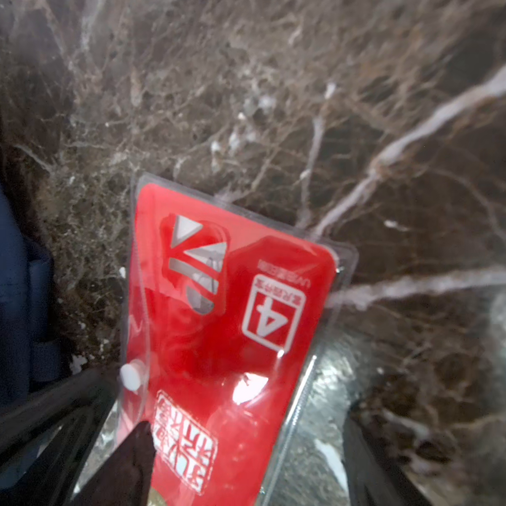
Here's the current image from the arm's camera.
**Question:** To point directly at the red packet at (x=230, y=283), which way does the arm need to shift in the wrist camera view, upward or downward?
**Answer:** up

**Question:** How far from the camera would you say the red packet at (x=230, y=283) is? [inches] Digits only.
**Answer:** 4

